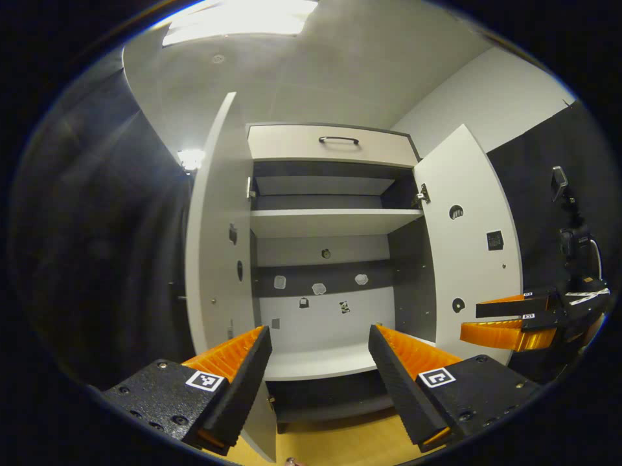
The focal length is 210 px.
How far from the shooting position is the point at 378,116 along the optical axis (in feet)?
6.091

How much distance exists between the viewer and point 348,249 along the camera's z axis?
75.2 centimetres

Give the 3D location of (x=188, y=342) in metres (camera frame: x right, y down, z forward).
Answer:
(-0.561, 0.562, 0.697)

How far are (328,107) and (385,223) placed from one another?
1.827 m

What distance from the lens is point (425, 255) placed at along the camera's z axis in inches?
20.88

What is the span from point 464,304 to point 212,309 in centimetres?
47.2

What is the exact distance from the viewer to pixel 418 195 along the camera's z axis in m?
0.516

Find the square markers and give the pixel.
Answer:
(206,380)

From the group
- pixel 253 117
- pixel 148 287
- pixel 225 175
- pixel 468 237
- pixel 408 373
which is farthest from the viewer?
pixel 253 117

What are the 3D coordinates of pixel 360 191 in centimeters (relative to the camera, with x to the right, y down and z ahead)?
(18.8, -18.2, 76.0)

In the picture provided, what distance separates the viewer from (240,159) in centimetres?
35.1

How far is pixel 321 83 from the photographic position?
1.424 metres

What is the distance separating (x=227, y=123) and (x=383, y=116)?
224.6cm

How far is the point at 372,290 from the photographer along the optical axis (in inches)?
28.56

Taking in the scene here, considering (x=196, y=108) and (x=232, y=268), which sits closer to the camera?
(x=232, y=268)

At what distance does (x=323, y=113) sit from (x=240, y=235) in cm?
208.3

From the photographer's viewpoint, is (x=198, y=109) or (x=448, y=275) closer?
(x=448, y=275)

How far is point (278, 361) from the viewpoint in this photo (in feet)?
1.632
